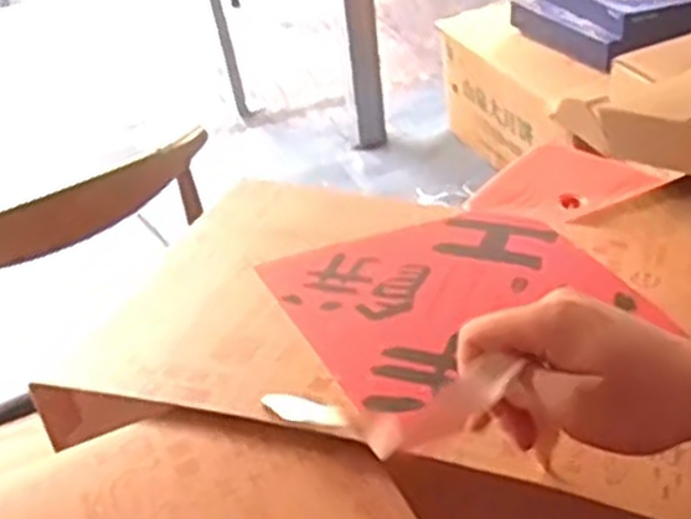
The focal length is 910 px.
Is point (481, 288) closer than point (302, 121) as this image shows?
Yes

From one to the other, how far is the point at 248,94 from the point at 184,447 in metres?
2.346

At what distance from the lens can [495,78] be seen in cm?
217.5

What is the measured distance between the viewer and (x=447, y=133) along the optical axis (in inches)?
99.56

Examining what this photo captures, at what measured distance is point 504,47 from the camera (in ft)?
7.165

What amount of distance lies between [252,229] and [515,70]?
4.948ft

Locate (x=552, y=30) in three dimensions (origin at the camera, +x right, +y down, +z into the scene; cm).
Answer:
(50.7, -55.6, 218.3)

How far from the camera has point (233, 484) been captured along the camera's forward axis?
0.530 metres

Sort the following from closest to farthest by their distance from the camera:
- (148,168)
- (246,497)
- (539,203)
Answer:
(246,497) < (148,168) < (539,203)

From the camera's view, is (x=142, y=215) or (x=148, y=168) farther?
(x=142, y=215)

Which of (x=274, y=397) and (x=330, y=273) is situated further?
(x=330, y=273)

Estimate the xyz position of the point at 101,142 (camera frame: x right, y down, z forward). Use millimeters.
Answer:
(-687, -335, 2771)

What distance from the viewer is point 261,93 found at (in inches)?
111.62

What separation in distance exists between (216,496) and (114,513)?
5.5cm

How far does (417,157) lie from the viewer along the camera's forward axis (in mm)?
2510

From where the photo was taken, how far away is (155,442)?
561mm

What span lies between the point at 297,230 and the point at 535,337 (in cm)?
37.7

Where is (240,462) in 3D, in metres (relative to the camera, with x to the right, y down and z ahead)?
(-0.059, 0.119, 0.542)

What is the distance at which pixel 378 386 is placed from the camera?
577 mm

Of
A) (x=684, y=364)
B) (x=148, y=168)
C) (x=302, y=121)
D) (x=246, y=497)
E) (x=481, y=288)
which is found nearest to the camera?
(x=684, y=364)

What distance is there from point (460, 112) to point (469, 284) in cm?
180.8

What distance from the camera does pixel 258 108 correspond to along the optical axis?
9.213 ft

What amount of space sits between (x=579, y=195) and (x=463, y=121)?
40.19 inches
